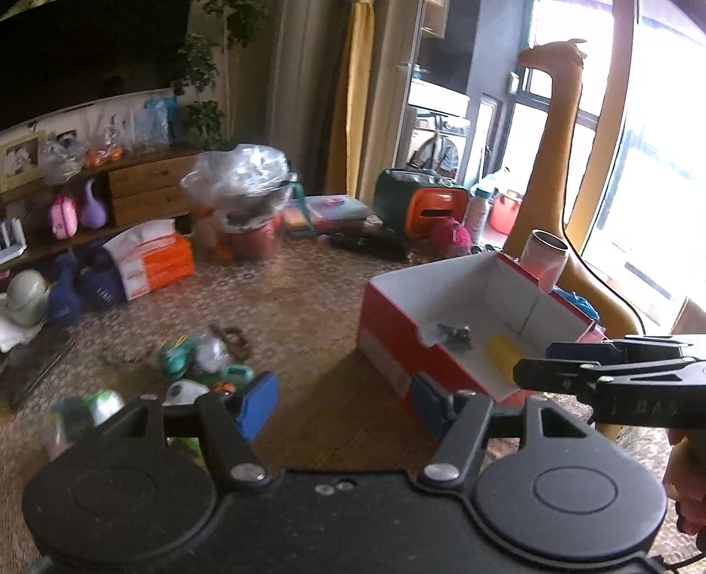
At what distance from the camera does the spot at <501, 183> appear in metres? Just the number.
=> 2.491
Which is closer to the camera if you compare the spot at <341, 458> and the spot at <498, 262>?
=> spot at <341, 458>
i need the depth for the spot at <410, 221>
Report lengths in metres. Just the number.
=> 0.682
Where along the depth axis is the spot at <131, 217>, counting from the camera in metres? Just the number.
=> 1.348
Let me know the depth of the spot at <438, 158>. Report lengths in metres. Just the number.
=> 1.959
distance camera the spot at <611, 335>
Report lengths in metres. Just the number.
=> 0.780
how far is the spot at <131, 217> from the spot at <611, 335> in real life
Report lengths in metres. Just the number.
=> 2.053
